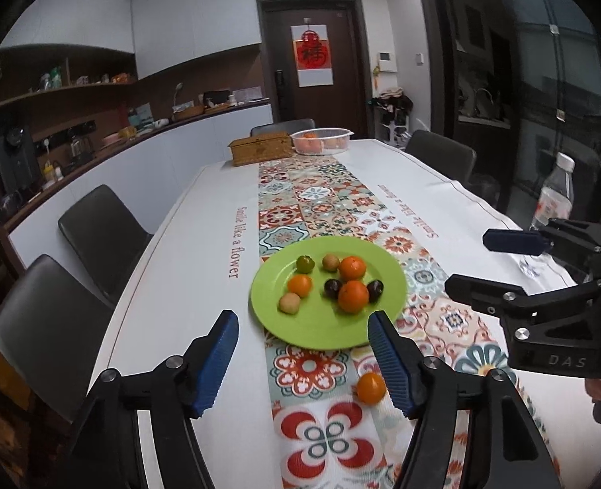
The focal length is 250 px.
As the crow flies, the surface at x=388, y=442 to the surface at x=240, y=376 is 18.1 cm.
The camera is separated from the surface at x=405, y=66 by 163.6 cm.
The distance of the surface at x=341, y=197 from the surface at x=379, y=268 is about 28.6 cm.
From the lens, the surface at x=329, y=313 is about 30.8 cm away.
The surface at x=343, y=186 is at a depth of 65.5 cm.
